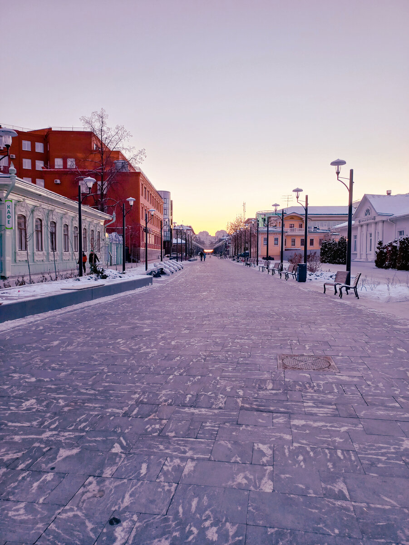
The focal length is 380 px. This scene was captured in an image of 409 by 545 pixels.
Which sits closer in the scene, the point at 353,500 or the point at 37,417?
the point at 353,500

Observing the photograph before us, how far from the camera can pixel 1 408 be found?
3.83 m

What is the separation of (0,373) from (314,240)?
7178 centimetres

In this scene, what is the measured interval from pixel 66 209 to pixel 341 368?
23283 millimetres

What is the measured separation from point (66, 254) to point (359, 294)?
18639 mm

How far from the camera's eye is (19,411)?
375cm

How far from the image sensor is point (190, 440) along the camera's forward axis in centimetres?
314

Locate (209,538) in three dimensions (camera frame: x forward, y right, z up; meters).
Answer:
(2.09, 0.03, -1.45)

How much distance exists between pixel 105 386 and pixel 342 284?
38.7 feet

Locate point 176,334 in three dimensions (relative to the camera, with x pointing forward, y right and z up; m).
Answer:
(7.22, -0.53, -1.16)

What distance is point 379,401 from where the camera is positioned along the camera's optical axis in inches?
156

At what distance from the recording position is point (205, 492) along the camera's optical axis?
2451 millimetres

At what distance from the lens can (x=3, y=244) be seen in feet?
57.3

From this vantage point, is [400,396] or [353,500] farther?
[400,396]

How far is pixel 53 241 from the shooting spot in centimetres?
2341

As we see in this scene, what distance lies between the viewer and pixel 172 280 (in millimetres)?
22297

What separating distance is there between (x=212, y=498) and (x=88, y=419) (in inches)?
63.6

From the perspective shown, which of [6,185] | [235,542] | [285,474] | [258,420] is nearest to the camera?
[235,542]

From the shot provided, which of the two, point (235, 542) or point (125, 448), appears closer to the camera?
point (235, 542)

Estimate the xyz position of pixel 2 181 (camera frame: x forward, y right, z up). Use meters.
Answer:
(17.14, -8.98, 4.06)

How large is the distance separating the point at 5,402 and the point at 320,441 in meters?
3.12

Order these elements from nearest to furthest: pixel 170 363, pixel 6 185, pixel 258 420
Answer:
1. pixel 258 420
2. pixel 170 363
3. pixel 6 185

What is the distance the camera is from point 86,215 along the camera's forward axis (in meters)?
29.2
